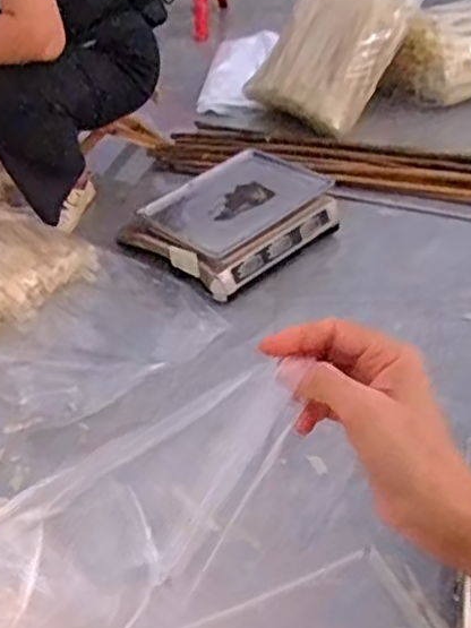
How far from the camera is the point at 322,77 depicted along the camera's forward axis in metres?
1.66

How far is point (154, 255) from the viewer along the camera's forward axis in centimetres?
139.5

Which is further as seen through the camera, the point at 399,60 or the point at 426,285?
the point at 399,60

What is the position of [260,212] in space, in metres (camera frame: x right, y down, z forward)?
(0.047, -0.195, 1.387)

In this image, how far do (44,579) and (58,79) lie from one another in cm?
96.6

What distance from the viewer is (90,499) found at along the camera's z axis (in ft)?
3.39

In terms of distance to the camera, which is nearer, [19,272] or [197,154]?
[19,272]

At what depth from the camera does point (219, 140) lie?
5.810 feet

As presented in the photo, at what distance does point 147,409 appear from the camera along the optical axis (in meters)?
1.17

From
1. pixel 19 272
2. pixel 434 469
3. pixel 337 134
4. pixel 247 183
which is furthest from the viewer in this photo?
pixel 337 134

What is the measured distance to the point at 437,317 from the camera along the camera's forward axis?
1.25 metres

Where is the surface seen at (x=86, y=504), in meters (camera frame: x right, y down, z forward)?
(-0.224, 0.286, 1.027)

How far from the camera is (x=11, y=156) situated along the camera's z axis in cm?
140.1

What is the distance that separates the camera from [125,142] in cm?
167.1

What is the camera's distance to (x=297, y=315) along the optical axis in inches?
50.78

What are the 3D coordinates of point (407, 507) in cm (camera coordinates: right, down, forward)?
(8.5, 9.7, 35.2)

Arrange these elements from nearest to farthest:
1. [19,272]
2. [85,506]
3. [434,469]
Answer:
[434,469] → [85,506] → [19,272]

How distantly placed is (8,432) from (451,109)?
140.1 centimetres

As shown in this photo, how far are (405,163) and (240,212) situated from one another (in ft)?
1.33

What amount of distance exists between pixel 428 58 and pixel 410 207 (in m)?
0.51

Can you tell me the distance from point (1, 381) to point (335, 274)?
0.64m

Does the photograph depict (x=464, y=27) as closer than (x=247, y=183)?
No

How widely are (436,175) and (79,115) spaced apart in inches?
29.32
